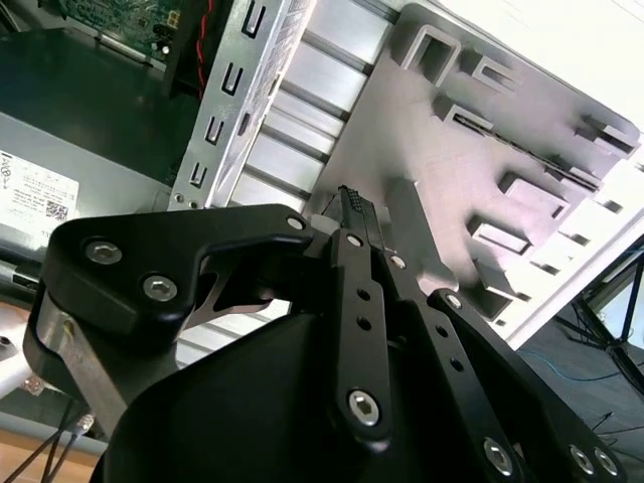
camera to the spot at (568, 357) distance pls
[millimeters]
Around 1644 millimeters

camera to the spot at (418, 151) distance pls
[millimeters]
Around 329 millimeters

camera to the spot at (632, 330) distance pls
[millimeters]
Around 1372 millimeters

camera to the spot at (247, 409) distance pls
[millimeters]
Around 64 millimeters

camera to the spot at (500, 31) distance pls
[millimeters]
Around 286 millimeters

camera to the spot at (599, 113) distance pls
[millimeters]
Around 307 millimeters

